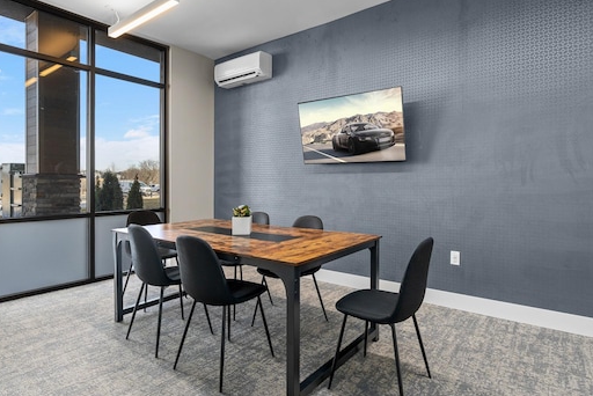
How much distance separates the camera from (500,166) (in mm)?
3044

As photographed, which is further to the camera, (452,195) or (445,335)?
(452,195)

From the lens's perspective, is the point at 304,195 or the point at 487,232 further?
the point at 304,195

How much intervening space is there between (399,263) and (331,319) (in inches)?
42.0

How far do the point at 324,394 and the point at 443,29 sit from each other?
3295mm

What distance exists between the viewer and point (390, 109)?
3467 mm

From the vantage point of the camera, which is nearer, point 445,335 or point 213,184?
point 445,335

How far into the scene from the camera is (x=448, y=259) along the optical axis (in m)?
3.38

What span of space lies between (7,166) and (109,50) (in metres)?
1.79

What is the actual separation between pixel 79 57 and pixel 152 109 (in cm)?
103

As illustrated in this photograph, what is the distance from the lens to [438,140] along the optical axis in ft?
11.1

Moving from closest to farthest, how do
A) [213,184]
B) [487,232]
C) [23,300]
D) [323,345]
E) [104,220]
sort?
[323,345] → [487,232] → [23,300] → [104,220] → [213,184]

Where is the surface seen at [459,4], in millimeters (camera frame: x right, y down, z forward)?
(1549, -1844, 3210)

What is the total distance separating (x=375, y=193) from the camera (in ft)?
12.7

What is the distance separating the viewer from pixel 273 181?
4.88 meters

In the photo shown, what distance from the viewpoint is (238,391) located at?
2.12 m

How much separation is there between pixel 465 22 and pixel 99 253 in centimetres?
479

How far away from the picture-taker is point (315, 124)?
412 centimetres

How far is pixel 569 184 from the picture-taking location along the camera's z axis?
2.72 metres

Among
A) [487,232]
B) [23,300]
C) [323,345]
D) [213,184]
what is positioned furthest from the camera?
[213,184]

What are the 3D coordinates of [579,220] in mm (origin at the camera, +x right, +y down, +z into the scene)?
(2258, 179, 2699)

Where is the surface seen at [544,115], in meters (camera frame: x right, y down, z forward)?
(2.07, -0.69, 2.81)

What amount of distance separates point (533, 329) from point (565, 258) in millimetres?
636
